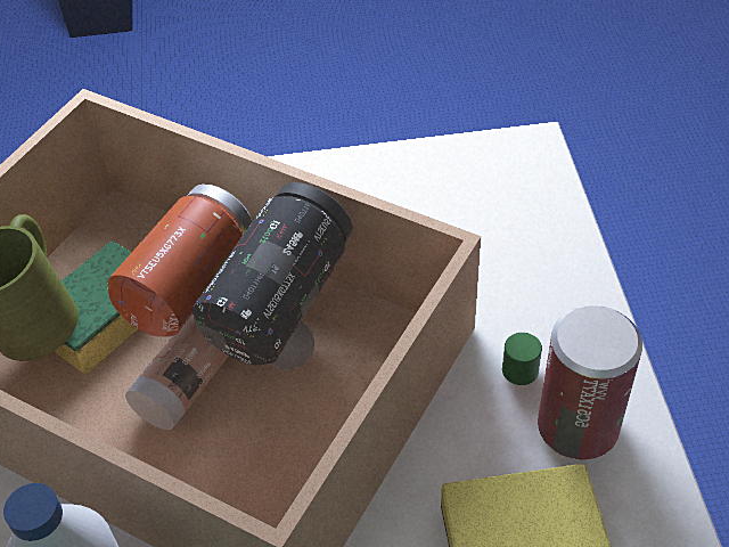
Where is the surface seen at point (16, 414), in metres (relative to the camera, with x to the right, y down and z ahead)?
(-0.243, 0.098, 0.743)

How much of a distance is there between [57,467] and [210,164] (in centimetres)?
29.7

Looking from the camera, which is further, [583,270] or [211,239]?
[583,270]

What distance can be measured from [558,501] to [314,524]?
7.40 inches

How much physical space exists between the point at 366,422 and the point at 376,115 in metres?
1.423

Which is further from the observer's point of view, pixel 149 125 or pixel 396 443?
pixel 149 125

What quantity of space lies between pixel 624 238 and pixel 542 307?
0.976 meters

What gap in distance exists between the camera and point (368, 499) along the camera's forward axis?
0.813 m

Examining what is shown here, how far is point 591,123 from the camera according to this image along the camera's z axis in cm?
205.8

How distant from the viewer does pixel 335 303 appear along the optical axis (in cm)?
94.6

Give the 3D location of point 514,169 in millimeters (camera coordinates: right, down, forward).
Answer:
(150, -104, 1052)

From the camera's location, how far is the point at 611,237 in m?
1.864

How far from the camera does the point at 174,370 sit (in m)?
0.849

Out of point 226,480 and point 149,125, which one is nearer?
point 226,480

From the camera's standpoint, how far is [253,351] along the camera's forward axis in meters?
0.791

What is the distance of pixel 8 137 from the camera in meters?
2.095

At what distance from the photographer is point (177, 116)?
2116mm
